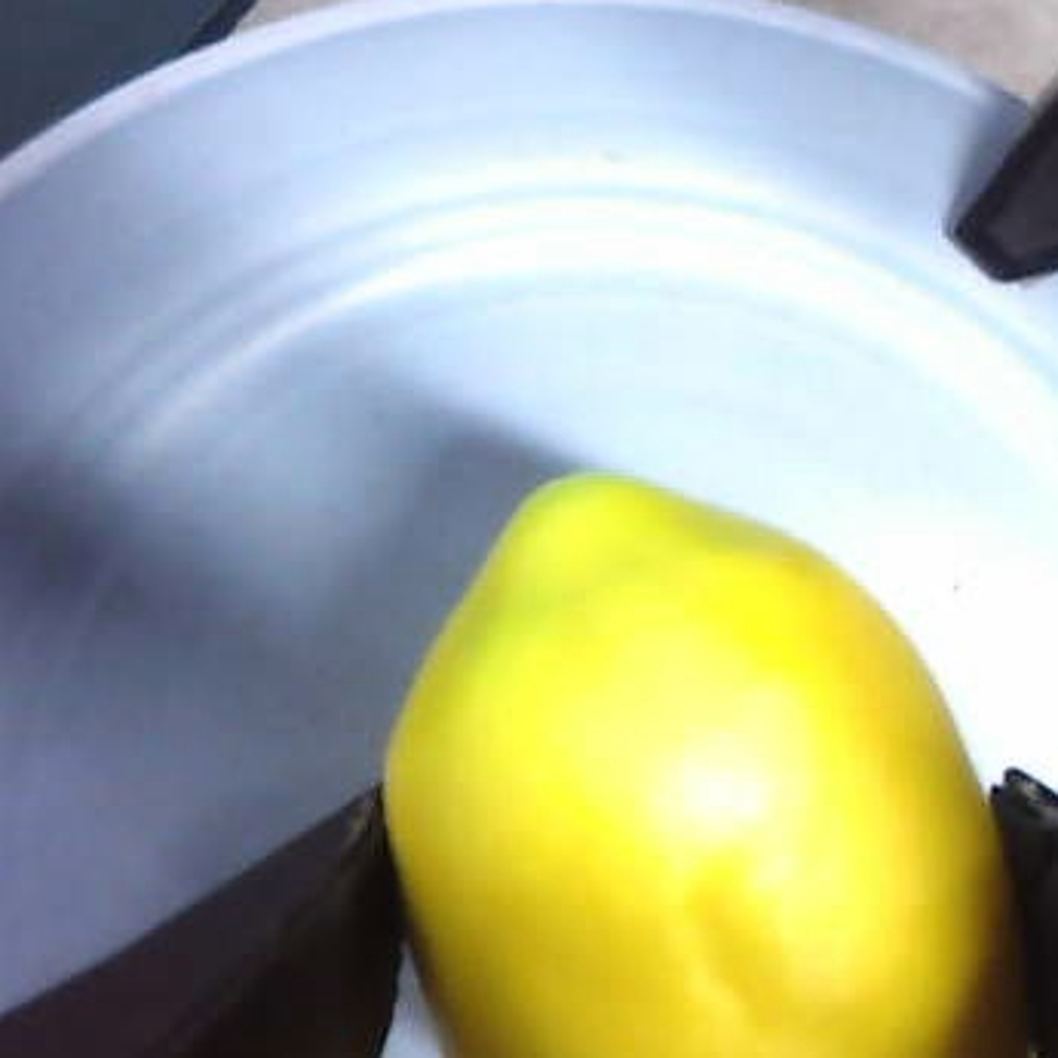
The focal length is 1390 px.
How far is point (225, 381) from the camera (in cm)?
20.6
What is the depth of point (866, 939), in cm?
10.4
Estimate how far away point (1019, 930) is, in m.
0.12
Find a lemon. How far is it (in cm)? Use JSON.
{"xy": [700, 875], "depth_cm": 10.2}
